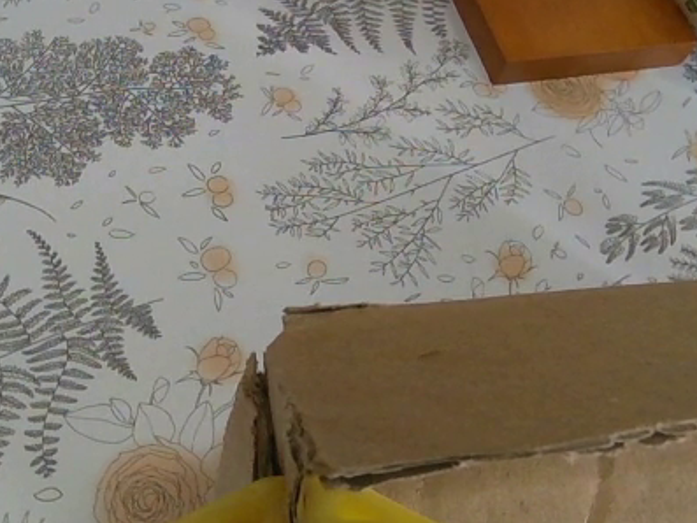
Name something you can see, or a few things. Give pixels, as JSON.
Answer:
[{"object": "box", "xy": [566, 388]}]

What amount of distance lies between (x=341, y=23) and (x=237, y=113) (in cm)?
8.4

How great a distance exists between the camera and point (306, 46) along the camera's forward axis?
35.0 cm

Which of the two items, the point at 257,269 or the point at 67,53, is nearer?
the point at 257,269

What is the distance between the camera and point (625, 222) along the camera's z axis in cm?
34.0

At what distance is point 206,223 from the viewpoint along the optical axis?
29.1 centimetres

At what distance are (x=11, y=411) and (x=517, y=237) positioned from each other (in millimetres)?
226

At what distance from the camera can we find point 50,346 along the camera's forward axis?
0.830 feet

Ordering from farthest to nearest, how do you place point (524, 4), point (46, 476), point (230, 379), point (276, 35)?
point (524, 4) → point (276, 35) → point (230, 379) → point (46, 476)

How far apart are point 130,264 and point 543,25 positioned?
9.70 inches

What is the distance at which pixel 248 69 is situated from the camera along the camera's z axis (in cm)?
33.6

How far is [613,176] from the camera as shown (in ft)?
1.155

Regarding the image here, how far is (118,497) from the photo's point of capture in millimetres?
235

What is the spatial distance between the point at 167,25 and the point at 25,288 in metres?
0.155

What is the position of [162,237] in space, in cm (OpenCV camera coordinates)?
(-7.9, -1.0, 28.4)

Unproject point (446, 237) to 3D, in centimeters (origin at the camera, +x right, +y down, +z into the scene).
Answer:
(4.4, -1.1, 31.4)

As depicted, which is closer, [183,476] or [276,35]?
[183,476]

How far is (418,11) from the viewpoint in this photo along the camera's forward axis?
37.8 centimetres
